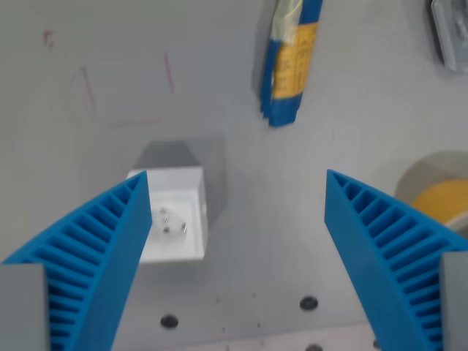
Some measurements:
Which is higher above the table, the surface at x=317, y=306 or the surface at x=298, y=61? the surface at x=298, y=61
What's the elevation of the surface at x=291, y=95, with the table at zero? 0.031 metres
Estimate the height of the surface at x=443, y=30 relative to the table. 0.020 metres
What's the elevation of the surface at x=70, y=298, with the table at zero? 0.279 metres
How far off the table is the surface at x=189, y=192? 0.048 metres
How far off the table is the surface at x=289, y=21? 0.037 metres
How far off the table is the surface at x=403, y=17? 0.000 metres
